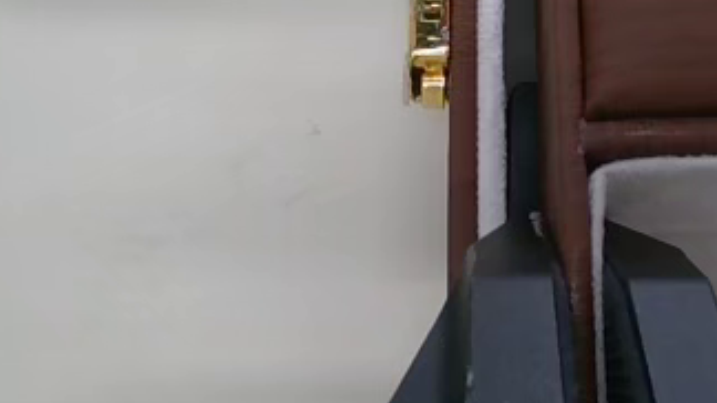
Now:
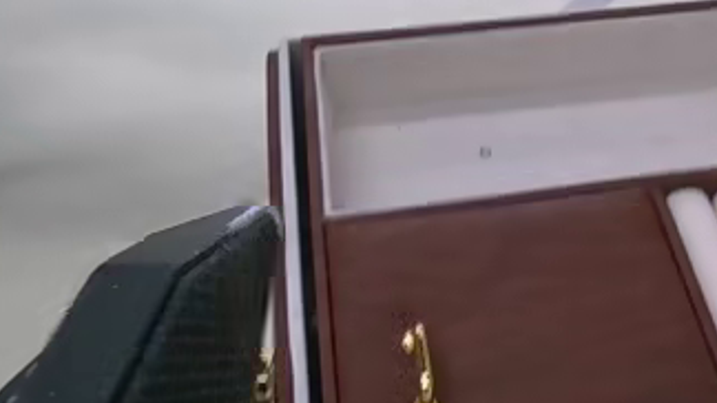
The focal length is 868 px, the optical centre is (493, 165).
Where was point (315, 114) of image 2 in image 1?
out of view
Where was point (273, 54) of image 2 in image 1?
out of view
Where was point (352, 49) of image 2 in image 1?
out of view
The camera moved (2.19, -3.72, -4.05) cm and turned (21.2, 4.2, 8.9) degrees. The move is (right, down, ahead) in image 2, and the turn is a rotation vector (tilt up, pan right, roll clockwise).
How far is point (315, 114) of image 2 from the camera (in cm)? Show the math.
Same point in image 1: out of view, so can't triangulate
Estimated depth ≈ 21.6 cm
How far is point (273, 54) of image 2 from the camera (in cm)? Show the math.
Same point in image 1: out of view, so can't triangulate
Estimated depth ≈ 23.4 cm
